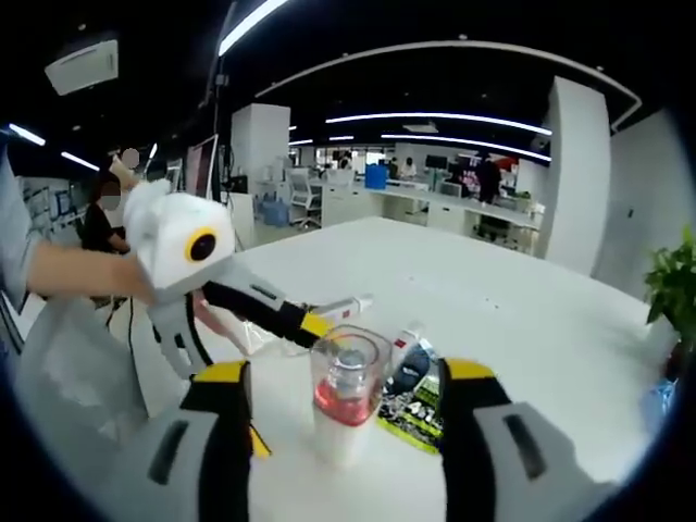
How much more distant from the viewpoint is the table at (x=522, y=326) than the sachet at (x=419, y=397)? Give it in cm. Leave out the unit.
11.4
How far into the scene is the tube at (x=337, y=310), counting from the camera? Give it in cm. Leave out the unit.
37.9
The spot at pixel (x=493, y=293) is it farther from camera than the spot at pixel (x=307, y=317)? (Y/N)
Y.
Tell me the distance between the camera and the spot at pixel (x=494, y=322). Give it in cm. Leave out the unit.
37.4
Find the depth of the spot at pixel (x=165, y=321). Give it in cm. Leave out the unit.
11.9
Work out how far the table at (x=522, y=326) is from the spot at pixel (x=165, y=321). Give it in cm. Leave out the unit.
54.7
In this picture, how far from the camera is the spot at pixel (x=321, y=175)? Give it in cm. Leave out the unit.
357.1
